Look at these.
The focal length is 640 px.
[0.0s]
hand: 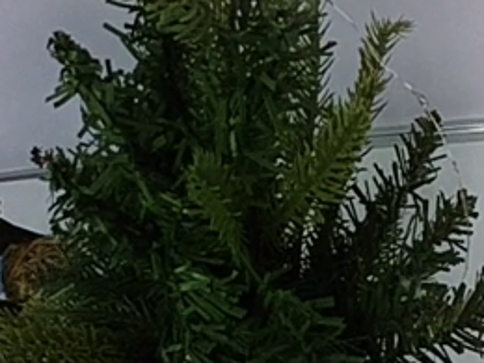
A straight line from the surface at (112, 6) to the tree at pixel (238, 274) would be 52.1 centimeters long.
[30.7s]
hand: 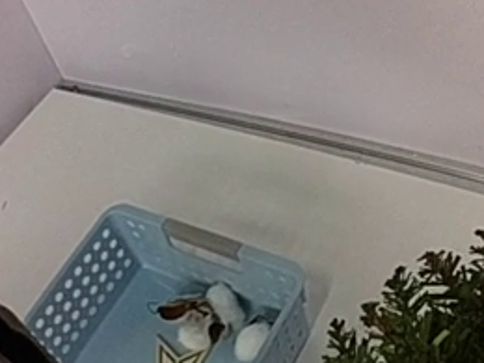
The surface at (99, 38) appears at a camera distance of 81.1 centimeters.
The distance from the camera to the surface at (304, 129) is 72.7 centimeters.
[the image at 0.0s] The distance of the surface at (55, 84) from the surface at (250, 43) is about 64.4 centimeters.
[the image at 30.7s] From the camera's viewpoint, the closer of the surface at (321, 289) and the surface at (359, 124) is the surface at (321, 289).
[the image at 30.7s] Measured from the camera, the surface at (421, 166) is 64.3 centimeters away.
